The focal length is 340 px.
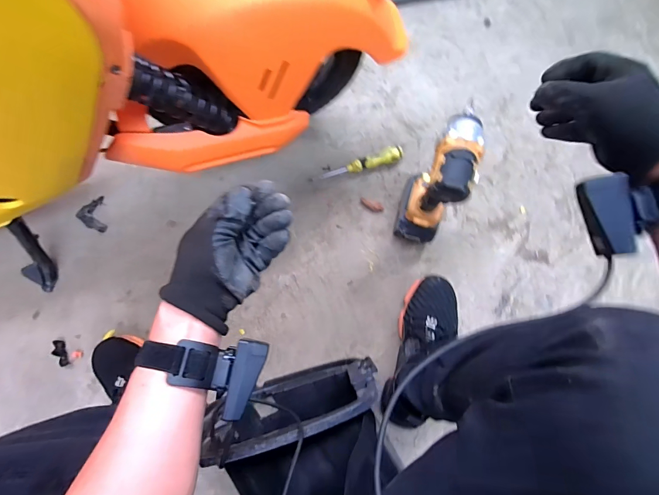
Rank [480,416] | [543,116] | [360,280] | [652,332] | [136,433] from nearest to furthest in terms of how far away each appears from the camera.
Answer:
1. [652,332]
2. [136,433]
3. [480,416]
4. [543,116]
5. [360,280]

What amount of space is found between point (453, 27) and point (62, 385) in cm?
115.7

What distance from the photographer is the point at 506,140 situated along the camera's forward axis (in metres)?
0.765

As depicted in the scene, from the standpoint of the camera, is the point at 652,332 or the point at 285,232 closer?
the point at 652,332

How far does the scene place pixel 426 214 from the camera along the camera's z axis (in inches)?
24.14

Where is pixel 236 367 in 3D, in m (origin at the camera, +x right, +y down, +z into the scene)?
(-0.083, 0.107, 0.306)

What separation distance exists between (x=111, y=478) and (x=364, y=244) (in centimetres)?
55.2

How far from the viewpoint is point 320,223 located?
72.2 cm

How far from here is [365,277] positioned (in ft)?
2.286

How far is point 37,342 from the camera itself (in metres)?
0.681

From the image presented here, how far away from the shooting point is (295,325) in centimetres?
68.2

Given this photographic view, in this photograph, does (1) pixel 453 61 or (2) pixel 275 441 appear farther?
(1) pixel 453 61

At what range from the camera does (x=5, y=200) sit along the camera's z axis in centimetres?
49.0

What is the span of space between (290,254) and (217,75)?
0.370 m

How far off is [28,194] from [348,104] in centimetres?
61.4

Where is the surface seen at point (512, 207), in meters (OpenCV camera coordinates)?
(0.386, -0.084, 0.727)

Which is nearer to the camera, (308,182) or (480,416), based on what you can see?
(480,416)

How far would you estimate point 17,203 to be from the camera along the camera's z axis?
505 mm

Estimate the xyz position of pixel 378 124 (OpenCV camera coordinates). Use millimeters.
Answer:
(108, -275, 763)

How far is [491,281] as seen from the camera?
693 mm

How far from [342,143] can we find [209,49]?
39.7cm

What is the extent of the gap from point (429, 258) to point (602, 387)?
503 millimetres

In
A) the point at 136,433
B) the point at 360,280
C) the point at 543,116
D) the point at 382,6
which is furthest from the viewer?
the point at 360,280
